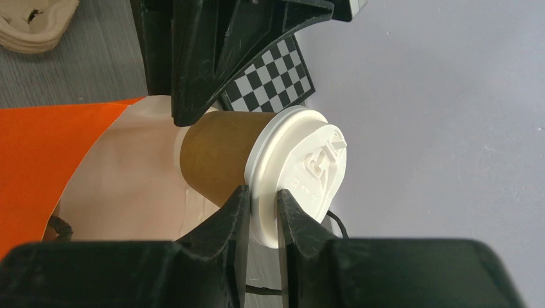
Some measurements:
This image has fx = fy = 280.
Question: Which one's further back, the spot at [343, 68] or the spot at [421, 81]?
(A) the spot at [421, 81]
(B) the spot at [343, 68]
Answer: (B)

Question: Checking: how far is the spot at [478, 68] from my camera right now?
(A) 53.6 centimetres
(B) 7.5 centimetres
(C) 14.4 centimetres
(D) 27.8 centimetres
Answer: (A)

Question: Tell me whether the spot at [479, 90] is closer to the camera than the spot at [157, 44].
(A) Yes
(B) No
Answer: (B)

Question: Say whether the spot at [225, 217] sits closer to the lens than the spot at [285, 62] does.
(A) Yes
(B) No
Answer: (A)

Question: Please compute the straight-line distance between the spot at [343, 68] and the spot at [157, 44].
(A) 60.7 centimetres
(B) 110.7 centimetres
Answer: (A)

